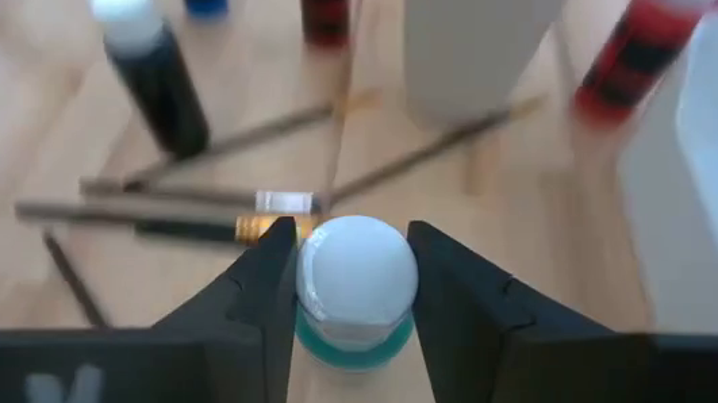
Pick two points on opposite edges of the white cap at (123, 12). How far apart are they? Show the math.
Actual size ≈ 2.3 cm
Edges: (100, 22), (152, 1)
Apparent size = √((152 − 100)² + (22 − 1)²) = 56 px
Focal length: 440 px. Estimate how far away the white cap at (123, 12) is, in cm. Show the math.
Depth = focal length × actual size ÷ apparent size = 440 × 2.3 ÷ 56 = 18.1 cm
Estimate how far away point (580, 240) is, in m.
0.221
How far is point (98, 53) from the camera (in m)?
0.320
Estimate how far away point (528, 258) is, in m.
0.217
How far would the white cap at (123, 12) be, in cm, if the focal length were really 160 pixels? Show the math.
Depth = focal length × actual size ÷ apparent size = 160 × 2.3 ÷ 56 = 6.6 cm
